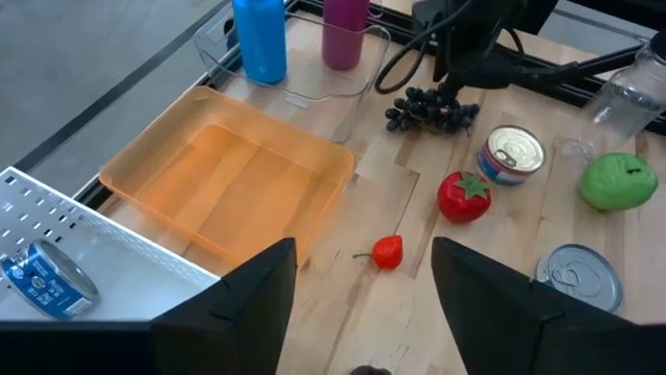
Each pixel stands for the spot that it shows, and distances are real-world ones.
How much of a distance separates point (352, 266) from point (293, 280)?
0.33 metres

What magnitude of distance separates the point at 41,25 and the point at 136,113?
40.30 inches

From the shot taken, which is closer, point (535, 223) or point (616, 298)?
point (616, 298)

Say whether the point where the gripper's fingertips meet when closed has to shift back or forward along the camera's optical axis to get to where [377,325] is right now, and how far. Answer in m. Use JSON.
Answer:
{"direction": "forward", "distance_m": 0.273}

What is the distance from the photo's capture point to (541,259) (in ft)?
1.44

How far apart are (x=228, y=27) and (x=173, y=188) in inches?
13.45

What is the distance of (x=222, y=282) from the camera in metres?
0.07

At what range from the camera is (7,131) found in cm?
156.8

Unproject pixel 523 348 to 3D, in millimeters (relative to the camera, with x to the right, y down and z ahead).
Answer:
(36, 30, 63)

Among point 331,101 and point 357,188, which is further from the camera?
point 331,101

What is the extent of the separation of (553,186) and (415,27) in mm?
312

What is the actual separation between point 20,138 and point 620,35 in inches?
138.42

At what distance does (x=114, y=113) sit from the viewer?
165.9cm

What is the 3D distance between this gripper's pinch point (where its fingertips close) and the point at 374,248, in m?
0.31

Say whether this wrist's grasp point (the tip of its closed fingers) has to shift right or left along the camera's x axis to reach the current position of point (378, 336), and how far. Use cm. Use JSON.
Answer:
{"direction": "right", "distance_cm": 3.7}

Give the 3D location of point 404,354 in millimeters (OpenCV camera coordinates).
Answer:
(75, 180, 368)

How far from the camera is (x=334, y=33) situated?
1.803ft

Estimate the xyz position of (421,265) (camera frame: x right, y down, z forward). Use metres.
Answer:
(0.109, 0.094, 0.425)

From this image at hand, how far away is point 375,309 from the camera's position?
1.286ft

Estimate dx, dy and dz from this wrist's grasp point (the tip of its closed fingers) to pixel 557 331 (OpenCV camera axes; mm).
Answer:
(27, 4, -54)

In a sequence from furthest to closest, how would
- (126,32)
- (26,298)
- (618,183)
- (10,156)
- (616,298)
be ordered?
(126,32) > (10,156) > (618,183) > (616,298) > (26,298)

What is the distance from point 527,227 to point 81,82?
2163mm

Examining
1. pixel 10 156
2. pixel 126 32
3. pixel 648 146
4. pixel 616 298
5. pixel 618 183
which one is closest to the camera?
pixel 616 298

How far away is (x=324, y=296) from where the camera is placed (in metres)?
0.40

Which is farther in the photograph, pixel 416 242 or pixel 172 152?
pixel 172 152

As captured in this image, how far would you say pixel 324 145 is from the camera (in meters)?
0.45

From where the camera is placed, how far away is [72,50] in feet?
6.20
